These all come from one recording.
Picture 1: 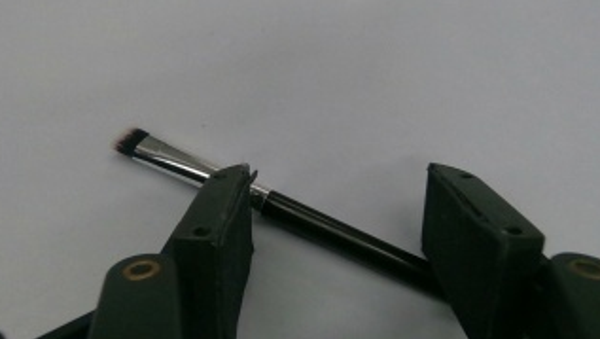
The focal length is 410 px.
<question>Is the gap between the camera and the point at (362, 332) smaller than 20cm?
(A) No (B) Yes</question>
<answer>B</answer>
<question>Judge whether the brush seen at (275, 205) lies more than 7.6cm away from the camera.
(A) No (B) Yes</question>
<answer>B</answer>
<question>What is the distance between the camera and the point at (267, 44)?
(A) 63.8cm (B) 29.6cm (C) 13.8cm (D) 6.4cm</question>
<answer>C</answer>
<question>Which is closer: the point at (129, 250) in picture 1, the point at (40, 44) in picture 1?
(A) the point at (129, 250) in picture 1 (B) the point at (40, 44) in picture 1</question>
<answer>A</answer>
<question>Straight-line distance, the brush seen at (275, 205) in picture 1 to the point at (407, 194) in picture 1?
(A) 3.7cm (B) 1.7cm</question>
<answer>A</answer>
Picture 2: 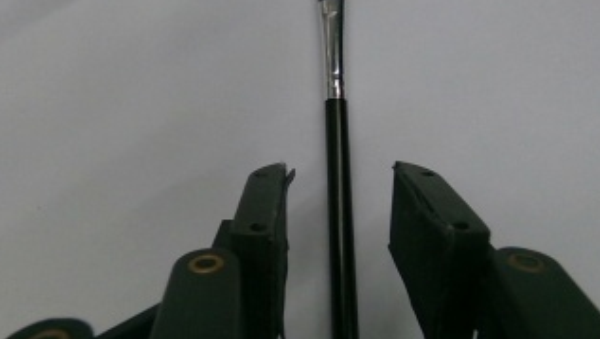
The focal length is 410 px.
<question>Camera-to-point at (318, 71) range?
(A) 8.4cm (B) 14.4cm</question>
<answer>B</answer>
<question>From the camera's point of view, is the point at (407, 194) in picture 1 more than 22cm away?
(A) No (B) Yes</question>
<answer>A</answer>
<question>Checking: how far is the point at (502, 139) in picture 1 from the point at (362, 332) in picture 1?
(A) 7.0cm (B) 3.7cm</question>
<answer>A</answer>
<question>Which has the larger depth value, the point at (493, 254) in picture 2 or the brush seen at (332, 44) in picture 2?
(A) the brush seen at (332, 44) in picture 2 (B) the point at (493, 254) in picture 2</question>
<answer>A</answer>
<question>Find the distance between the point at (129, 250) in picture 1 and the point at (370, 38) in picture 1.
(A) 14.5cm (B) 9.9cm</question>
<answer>B</answer>
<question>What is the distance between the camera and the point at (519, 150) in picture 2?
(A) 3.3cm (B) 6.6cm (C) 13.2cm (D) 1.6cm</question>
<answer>C</answer>
